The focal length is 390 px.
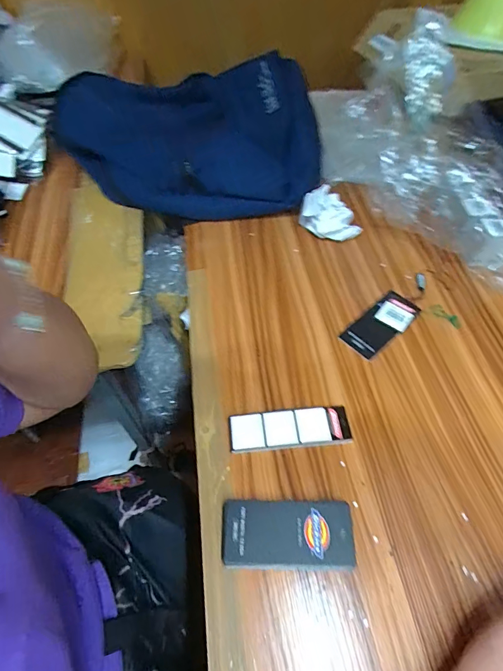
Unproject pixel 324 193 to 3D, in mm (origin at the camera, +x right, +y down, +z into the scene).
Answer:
(103, -201, 546)

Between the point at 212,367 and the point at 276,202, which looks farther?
the point at 276,202

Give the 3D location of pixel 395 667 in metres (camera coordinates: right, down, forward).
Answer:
(0.107, 0.246, 0.286)

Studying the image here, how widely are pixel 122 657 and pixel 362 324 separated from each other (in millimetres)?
408

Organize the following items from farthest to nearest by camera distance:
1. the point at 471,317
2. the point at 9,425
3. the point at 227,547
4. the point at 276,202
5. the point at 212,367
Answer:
the point at 276,202, the point at 471,317, the point at 212,367, the point at 227,547, the point at 9,425

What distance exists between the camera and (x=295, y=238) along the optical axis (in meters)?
0.564

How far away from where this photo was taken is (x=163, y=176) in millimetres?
571

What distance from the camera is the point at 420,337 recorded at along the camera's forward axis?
463 millimetres

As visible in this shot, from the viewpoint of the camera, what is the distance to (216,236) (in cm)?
57.1

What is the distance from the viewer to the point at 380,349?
0.452m

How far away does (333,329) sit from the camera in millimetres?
470

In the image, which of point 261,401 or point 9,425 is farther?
point 261,401

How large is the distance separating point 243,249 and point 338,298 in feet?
0.513

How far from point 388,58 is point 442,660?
60.9 cm

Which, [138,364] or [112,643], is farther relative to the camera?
[138,364]

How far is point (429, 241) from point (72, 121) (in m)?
0.603

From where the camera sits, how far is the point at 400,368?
17.28 inches

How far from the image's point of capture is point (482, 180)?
51.2 cm

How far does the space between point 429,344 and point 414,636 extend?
0.940 ft

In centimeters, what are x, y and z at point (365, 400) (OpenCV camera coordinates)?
(12.1, 6.9, 41.0)

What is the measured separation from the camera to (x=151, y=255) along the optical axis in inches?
21.73

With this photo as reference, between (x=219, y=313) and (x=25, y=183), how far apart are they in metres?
0.422

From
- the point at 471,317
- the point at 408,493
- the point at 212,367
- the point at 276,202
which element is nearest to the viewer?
the point at 408,493
